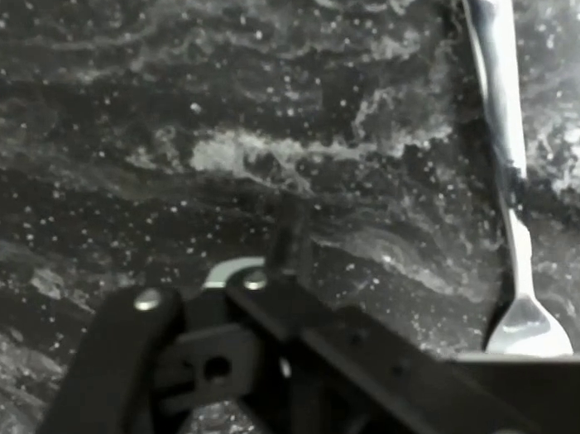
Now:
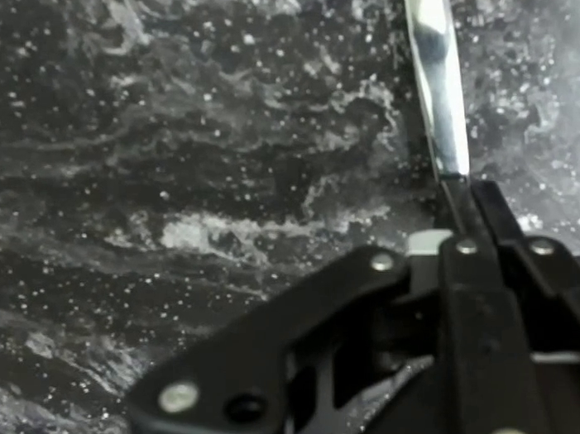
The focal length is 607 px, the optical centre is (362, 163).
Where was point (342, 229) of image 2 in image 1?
[396, 153]
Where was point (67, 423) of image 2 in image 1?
hidden
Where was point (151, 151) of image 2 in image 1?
[182, 55]
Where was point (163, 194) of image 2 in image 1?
[194, 107]
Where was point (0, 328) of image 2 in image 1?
[1, 263]
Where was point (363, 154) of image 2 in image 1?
[424, 64]
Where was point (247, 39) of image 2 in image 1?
out of view
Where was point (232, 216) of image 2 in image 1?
[272, 134]
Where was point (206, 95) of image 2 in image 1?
out of view
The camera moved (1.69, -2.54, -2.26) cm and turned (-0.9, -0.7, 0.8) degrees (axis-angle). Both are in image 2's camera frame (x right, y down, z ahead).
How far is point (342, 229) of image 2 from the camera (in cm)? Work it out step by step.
Same point in image 1: (396, 153)
Lens distortion: small
Without the rotation = (396, 153) rotated by (0.9, 0.7, -0.8) degrees = (403, 143)
Disparity in y = 143 - 229 = -86 px
Pixels from centre = 143 - 163 = -20 px
Depth = (focal length * move down - pixels from centre * move ahead) / disparity = (607 * (-2.54) - (-20) * (-2.26)) / (-86) = (-1541.78 - 45.2) / (-86) = -1586.98 / (-86) = 18.5 cm
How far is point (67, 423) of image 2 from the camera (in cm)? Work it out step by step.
Same point in image 1: hidden, so can't triangulate
Estimated depth ~ 19.5 cm
